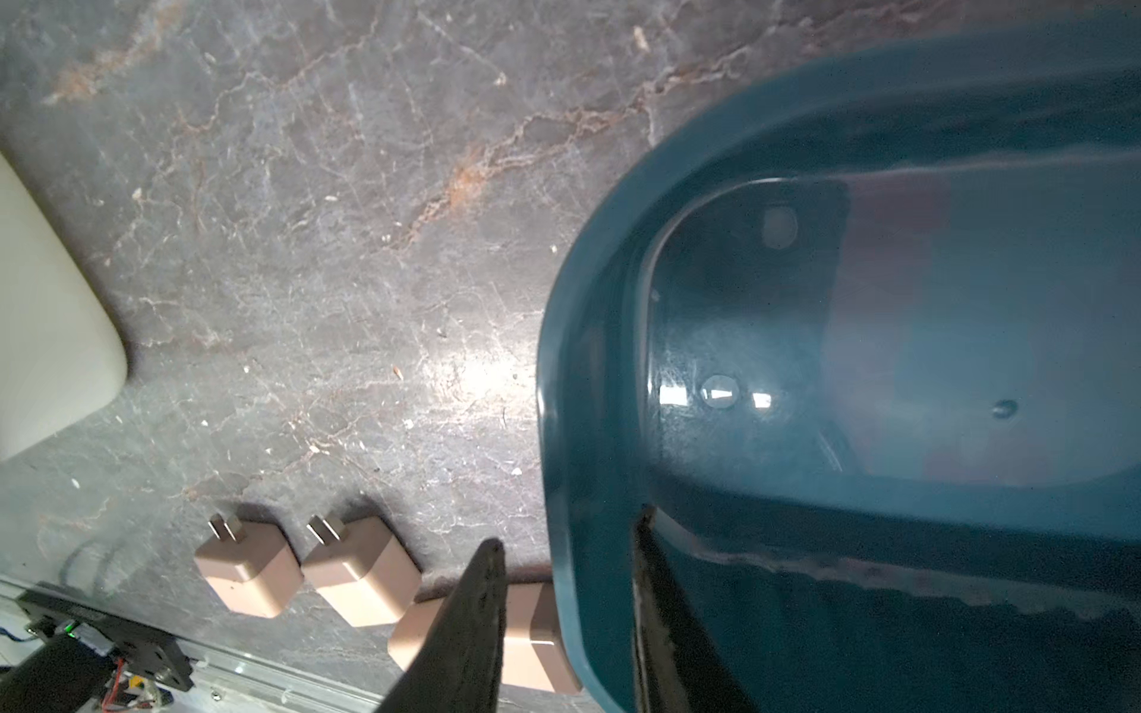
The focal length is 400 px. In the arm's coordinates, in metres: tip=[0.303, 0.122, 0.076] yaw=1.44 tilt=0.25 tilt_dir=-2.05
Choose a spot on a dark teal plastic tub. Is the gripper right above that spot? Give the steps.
Dark teal plastic tub: at (841, 337)
Where the gripper would land: (564, 575)
Error right in the image ≈ 0.070 m
Error up in the image ≈ 0.040 m
Image right, in the arm's axes = (cos(yaw), sin(yaw)) = (cos(1.44), sin(1.44)) = (0.130, 0.991)
Image up, in the arm's axes = (-sin(yaw), cos(yaw)) = (-0.991, 0.130)
Move = error right × image right + error up × image up = 0.070 × (0.130, 0.991) + 0.040 × (-0.991, 0.130) = (-0.031, 0.075) m
Target = tip + move = (0.303, 0.122) + (-0.031, 0.075) = (0.272, 0.197) m
Length of the move = √((-0.031)² + 0.075²) = 0.081 m
Lined up (within 0.02 m)? 0.081 ≥ 0.02, so no
